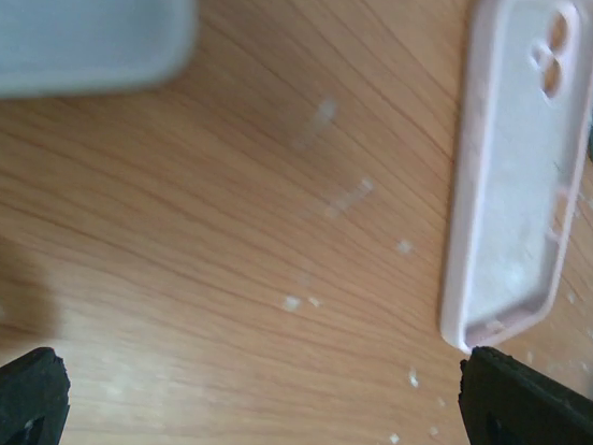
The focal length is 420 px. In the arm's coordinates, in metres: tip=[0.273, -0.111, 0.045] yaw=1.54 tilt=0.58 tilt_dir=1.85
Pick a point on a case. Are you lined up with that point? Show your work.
Case: at (536, 29)
Spot straight below the gripper: (198, 310)
Offset right in the image: about 0.144 m
Offset up in the image: about 0.086 m
Image right, in the arm's axes = (cos(yaw), sin(yaw)) = (cos(1.54), sin(1.54)) = (0.031, 1.000)
Image up, in the arm's axes = (-sin(yaw), cos(yaw)) = (-1.000, 0.031)
Move = offset right * image right + offset up * image up = 0.144 * (0.031, 1.000) + 0.086 * (-1.000, 0.031) = (-0.082, 0.147) m
Goal = tip + move = (0.273, -0.111) + (-0.082, 0.147) = (0.191, 0.036) m
Distance to move = sqrt((-0.082)^2 + 0.147^2) = 0.168 m
Lined up (within 0.02 m)? 0.168 >= 0.02, so no
